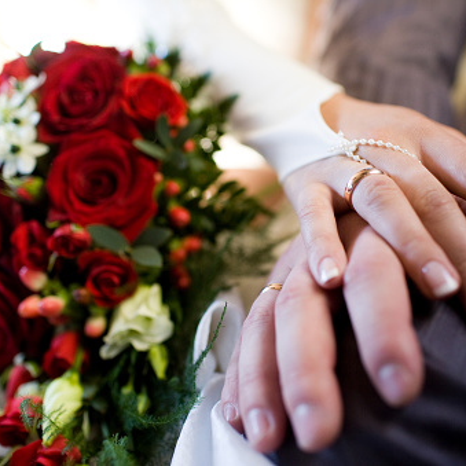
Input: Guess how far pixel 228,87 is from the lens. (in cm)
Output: 37.8
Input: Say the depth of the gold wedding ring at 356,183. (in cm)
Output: 25.6
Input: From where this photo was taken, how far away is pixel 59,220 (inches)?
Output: 11.1
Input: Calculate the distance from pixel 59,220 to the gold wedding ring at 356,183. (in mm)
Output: 142
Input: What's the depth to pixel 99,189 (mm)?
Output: 283
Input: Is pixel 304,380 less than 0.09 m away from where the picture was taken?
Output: No.
